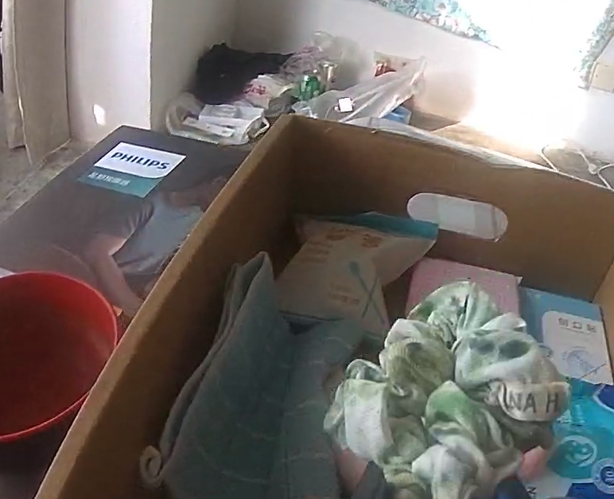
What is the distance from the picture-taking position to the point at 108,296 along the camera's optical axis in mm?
521

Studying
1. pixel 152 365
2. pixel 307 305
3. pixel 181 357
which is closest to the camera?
pixel 152 365

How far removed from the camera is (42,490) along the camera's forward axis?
0.613 feet

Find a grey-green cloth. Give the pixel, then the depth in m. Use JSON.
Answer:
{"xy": [242, 398], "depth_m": 0.325}

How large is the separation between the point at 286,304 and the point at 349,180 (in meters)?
0.117

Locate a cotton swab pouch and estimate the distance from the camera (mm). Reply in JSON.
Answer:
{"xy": [345, 270], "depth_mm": 409}

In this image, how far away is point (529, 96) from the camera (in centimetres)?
187.9

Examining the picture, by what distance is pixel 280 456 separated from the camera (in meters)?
0.299

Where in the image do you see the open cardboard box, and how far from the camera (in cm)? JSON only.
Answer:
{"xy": [113, 383], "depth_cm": 22.8}

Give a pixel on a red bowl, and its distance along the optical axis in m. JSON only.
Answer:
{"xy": [7, 351], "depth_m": 0.412}

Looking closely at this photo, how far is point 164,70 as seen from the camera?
159.8 cm

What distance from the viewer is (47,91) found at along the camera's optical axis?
4.979 ft

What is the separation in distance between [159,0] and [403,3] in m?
0.788

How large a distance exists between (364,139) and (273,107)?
1.368 metres

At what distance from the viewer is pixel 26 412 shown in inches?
15.38

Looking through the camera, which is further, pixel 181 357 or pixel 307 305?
pixel 307 305

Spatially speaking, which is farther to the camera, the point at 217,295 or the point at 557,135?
the point at 557,135

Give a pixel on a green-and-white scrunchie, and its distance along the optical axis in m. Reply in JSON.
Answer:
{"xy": [448, 398], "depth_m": 0.139}

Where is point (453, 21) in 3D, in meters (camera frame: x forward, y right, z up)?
(1.799, 0.439, 0.755)

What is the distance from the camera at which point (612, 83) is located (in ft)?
5.779

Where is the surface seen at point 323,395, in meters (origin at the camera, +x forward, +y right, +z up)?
(0.316, 0.008, -0.078)

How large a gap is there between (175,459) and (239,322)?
0.082 meters
